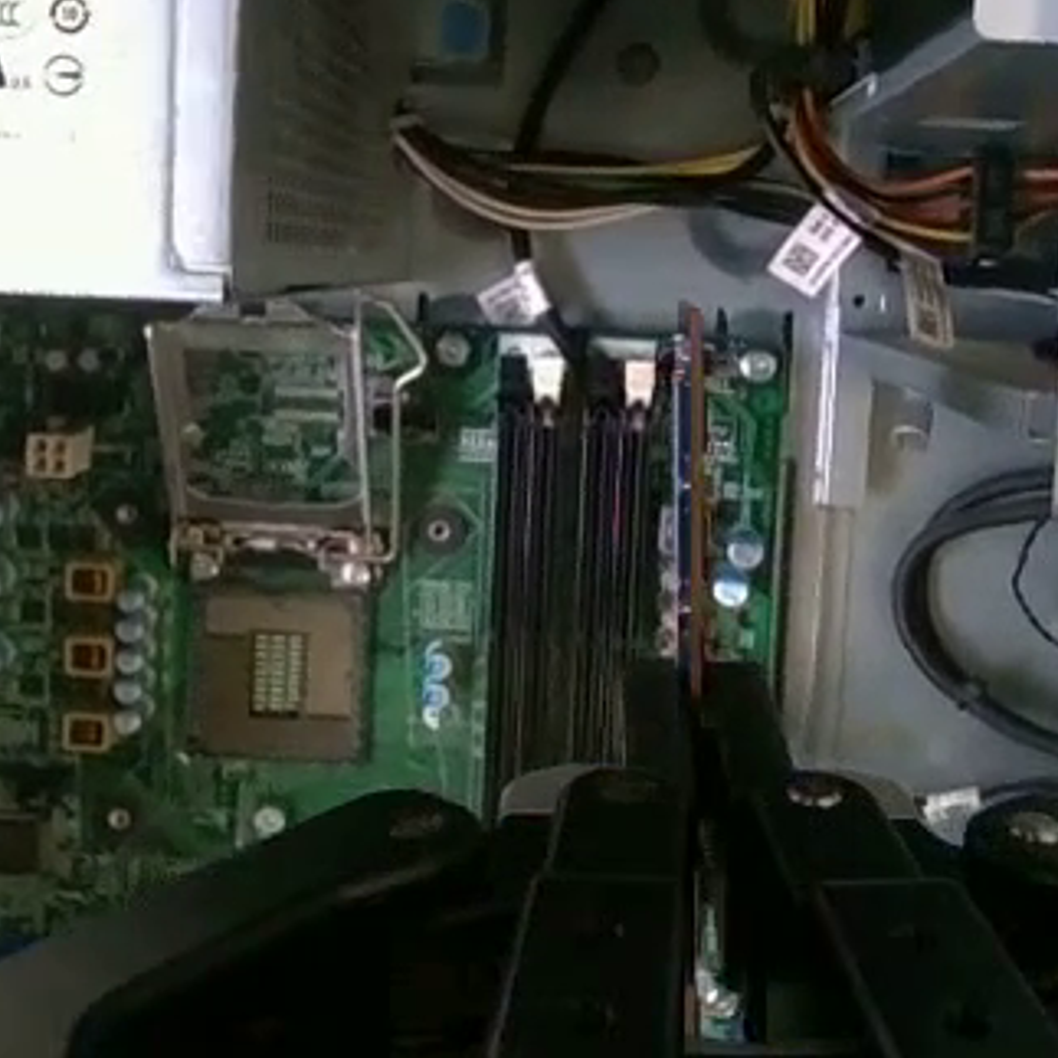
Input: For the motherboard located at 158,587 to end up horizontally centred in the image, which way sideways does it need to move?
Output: right
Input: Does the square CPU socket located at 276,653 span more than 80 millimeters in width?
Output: No.
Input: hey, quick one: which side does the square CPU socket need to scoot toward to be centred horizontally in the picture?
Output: right
